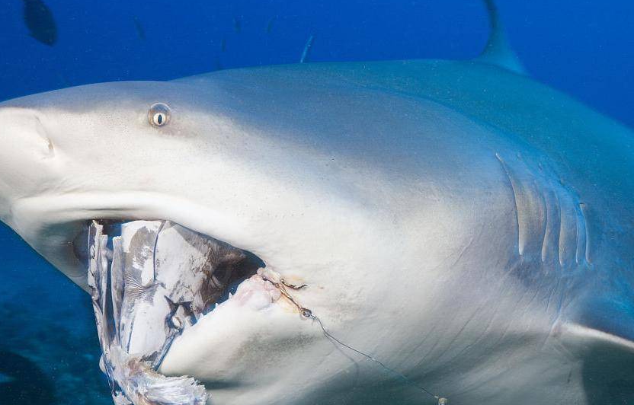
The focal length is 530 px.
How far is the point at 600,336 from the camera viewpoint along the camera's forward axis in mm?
2086

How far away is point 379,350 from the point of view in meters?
1.67

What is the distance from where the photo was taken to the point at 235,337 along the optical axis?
1.39 meters

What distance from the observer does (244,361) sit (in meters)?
1.45

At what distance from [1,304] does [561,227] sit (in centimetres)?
1212

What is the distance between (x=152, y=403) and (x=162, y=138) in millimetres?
696

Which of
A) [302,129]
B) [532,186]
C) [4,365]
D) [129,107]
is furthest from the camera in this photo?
[4,365]

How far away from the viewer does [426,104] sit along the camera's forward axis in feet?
6.99

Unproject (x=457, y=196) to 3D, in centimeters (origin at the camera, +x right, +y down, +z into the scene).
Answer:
(46, -2, 178)

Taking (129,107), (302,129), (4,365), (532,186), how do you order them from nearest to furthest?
(129,107) → (302,129) → (532,186) → (4,365)

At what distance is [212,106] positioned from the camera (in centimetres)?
151

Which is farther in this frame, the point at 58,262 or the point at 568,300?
the point at 568,300

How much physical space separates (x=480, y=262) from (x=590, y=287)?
0.77 m

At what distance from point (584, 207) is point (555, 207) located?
33 centimetres

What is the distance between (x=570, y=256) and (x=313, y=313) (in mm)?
1349

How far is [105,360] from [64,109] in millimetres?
710

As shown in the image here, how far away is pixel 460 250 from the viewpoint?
5.78 ft

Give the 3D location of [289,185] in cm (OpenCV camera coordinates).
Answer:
(-7, -4, 140)

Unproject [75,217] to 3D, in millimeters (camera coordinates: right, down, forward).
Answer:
(-634, 39, 1374)

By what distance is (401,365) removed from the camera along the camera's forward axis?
1.83m

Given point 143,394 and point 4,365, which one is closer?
point 143,394

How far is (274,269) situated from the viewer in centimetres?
140

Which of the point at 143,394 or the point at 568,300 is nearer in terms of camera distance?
the point at 143,394
